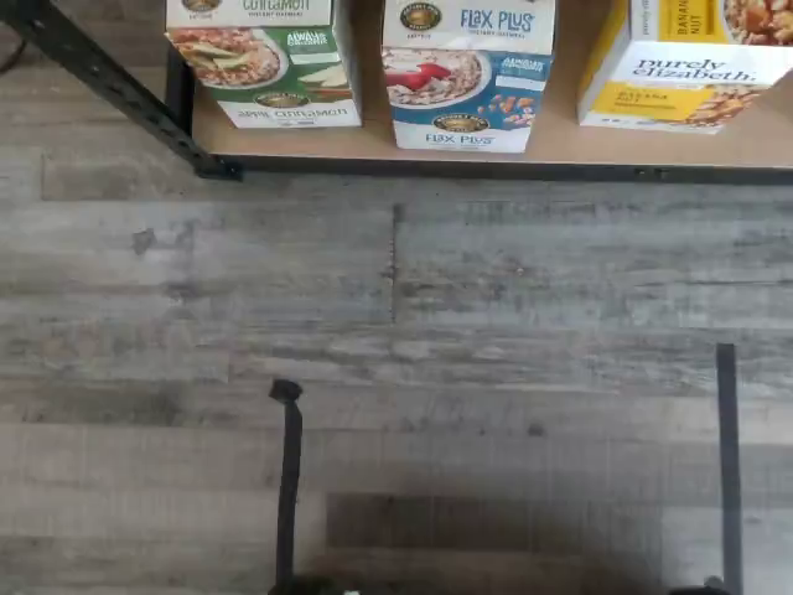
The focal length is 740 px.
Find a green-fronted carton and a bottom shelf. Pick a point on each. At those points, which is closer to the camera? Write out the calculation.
Green-fronted carton: pixel (263, 62), depth ≈ 59.1 cm
Bottom shelf: pixel (563, 139), depth ≈ 73.4 cm
Compare the depths: 59.1 < 73.4
Answer: green-fronted carton
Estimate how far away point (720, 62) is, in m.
0.56
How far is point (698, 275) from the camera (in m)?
0.79
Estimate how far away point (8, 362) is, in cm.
83.6
